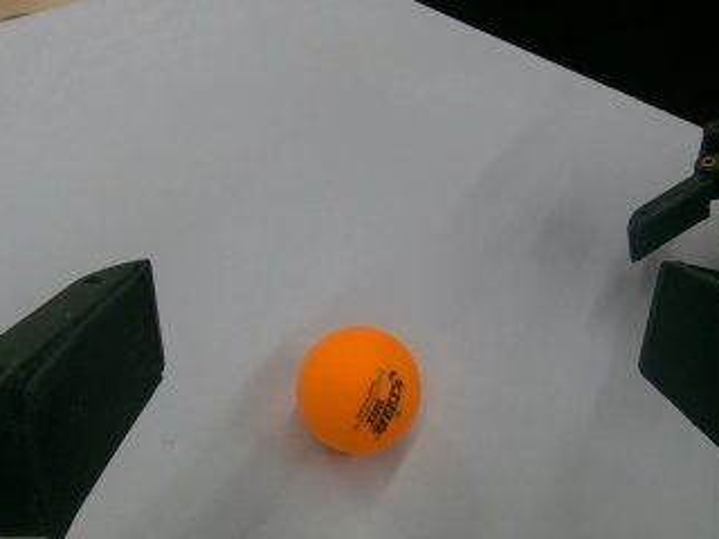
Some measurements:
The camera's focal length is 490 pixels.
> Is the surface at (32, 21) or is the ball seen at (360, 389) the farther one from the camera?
The surface at (32, 21)
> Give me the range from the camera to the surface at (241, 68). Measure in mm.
Around 304 mm
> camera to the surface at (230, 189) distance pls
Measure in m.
Around 0.234 m
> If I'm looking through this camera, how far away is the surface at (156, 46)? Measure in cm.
Around 30.0 cm
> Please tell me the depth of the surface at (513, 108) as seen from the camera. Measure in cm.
Around 34.1 cm
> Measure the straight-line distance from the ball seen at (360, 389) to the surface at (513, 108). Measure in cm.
Around 27.0 cm
